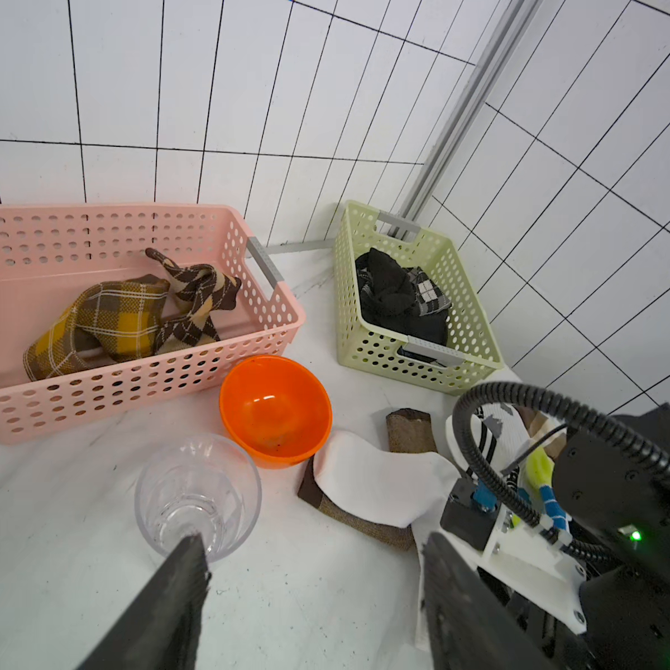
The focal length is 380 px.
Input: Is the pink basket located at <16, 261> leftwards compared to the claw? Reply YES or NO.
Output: YES.
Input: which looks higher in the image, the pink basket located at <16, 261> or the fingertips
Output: The pink basket located at <16, 261>.
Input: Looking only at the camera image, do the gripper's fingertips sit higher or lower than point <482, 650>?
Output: Higher.
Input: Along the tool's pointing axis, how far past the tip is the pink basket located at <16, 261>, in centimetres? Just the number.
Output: 33.0
